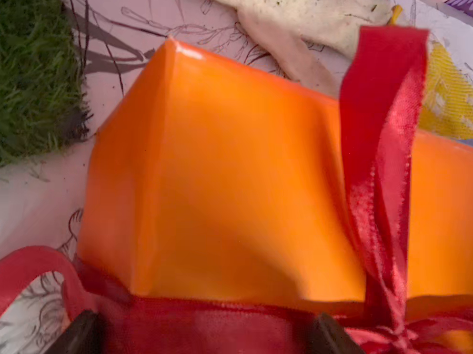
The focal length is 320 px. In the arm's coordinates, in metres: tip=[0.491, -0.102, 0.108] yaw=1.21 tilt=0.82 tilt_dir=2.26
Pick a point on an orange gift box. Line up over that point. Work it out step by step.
Orange gift box: at (217, 213)
Spot straight below the gripper: (206, 330)
Offset right in the image ≈ -0.005 m (measured in the arm's xy plane; from this camera angle, the point appears right of the landing spot)
Offset up in the image ≈ 0.031 m
Image right, in the arm's axes = (cos(yaw), sin(yaw)) = (cos(1.21), sin(1.21)) = (0.353, 0.936)
Image up, in the arm's axes = (-sin(yaw), cos(yaw)) = (-0.936, 0.353)
Move = offset right * image right + offset up * image up = -0.005 * (0.353, 0.936) + 0.031 * (-0.936, 0.353) = (-0.031, 0.006) m
New position = tip + move = (0.491, -0.102) + (-0.031, 0.006) = (0.460, -0.096) m
Length of the move = sqrt((-0.031)^2 + 0.006^2) = 0.032 m
Lined up before moving (within 0.02 m)? 0.032 >= 0.02, so no
